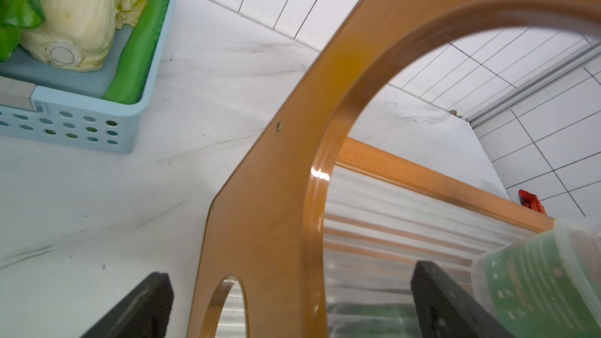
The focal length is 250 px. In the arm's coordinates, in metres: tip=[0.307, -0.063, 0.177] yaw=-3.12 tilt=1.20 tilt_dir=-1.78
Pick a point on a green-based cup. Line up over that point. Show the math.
Green-based cup: pixel (546, 292)
Spot straight below the gripper: (175, 316)
Error right in the image ≈ 0.147 m
Error up in the image ≈ 0.002 m
Image right, in the arm's axes = (cos(yaw), sin(yaw)) = (cos(-3.12), sin(-3.12)) = (-1.000, -0.022)
Image up, in the arm's axes = (-sin(yaw), cos(yaw)) = (0.022, -1.000)
Move = error right × image right + error up × image up = 0.147 × (-1.000, -0.022) + 0.002 × (0.022, -1.000) = (-0.147, -0.005) m
New position = tip + move = (0.307, -0.063) + (-0.147, -0.005) = (0.160, -0.068) m
Distance to move = √((-0.147)² + (-0.005)²) = 0.147 m
Already lined up (within 0.02 m)? 0.147 ≥ 0.02, so no
